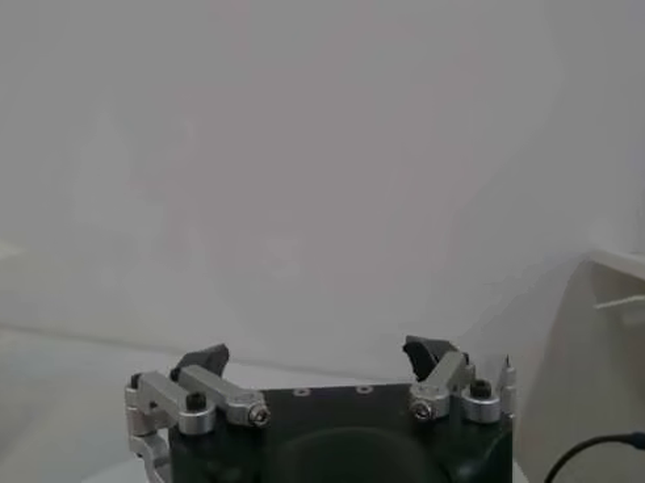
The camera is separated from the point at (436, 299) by 22 inches.
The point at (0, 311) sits 23 inches from the camera.
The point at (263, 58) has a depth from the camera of 20 inches.
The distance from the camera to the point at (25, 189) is 22 inches.
